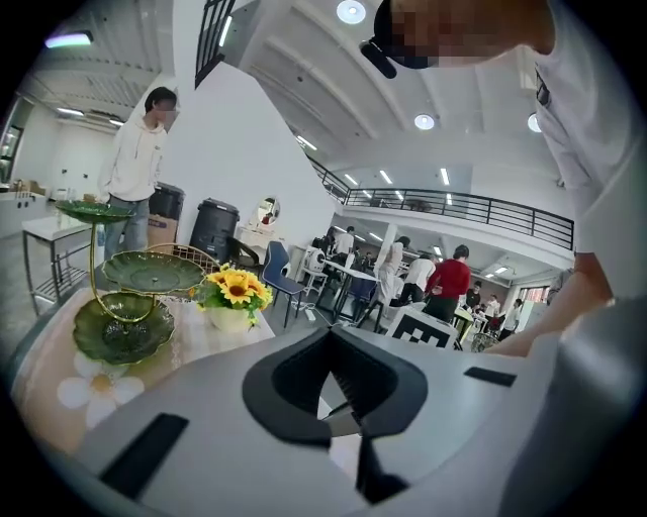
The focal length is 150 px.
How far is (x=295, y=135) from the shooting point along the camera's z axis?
6.406 metres

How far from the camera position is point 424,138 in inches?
172.04

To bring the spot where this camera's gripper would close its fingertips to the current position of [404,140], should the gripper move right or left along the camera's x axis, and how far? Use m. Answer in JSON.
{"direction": "right", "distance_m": 3.194}

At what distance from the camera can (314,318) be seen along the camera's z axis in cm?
192.9

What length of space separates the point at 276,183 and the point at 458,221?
453.9 centimetres

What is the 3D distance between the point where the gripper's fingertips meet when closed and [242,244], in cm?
191.1

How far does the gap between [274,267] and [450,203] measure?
525.3 centimetres

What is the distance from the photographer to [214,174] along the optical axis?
204.4 centimetres

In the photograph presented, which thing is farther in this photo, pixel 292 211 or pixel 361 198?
pixel 361 198

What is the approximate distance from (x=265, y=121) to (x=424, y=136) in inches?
220.17

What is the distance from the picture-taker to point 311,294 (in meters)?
2.822

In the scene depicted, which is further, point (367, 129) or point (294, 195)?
point (367, 129)

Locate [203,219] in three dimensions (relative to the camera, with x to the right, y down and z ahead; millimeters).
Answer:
(-1615, -467, 1680)

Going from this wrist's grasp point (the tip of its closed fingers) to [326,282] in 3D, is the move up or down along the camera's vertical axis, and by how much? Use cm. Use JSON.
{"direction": "down", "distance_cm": 45.5}

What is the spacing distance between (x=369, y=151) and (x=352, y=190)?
7.158 feet

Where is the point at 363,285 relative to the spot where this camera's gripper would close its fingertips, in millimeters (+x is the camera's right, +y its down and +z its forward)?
(574, 418, 2185)

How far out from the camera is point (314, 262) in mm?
2717

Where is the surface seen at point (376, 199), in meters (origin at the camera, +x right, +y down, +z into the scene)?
(2.071, -2.268, 5.859)

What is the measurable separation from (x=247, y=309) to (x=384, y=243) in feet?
16.141

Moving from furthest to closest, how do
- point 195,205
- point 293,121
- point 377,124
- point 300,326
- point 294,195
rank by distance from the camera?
point 293,121
point 377,124
point 294,195
point 195,205
point 300,326

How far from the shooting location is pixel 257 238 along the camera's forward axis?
259.7 centimetres

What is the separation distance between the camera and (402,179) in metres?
6.929

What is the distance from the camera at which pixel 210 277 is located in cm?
34.0

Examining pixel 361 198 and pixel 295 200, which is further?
pixel 361 198

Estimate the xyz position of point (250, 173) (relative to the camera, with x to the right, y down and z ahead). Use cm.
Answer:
(-138.4, -150.1, 243.6)

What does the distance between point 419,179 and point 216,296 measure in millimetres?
8626

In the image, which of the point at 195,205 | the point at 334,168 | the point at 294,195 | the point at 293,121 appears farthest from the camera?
the point at 334,168
